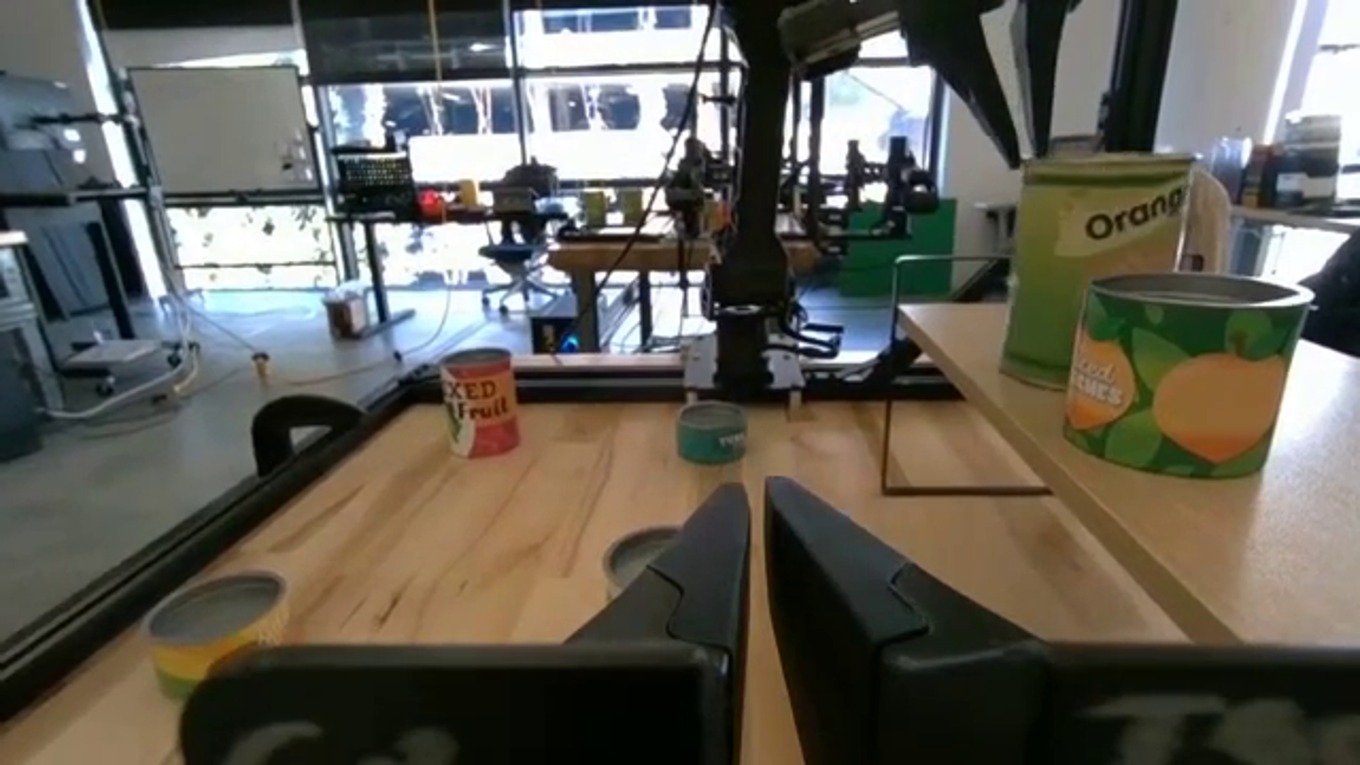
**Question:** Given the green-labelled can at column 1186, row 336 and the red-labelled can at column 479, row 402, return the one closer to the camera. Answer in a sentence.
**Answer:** Between the green-labelled can at column 1186, row 336 and the red-labelled can at column 479, row 402, the lens is nearest to the green-labelled can.

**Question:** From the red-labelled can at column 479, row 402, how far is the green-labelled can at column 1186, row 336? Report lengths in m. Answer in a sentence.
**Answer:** The red-labelled can at column 479, row 402 and the green-labelled can at column 1186, row 336 are 0.523 m apart.

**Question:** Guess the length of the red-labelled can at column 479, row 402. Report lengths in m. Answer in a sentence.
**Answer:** The longest measurement of the red-labelled can at column 479, row 402 is around 0.098 m.

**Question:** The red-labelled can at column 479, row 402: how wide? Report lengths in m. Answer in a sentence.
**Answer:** In reality, the red-labelled can at column 479, row 402 is 0.062 m wide.

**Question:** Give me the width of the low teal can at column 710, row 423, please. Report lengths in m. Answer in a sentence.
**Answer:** To grasp the low teal can at column 710, row 423, the gripper must open about 0.059 m.

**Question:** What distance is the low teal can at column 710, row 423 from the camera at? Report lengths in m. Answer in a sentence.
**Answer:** The low teal can at column 710, row 423 is at a depth of 0.597 m.

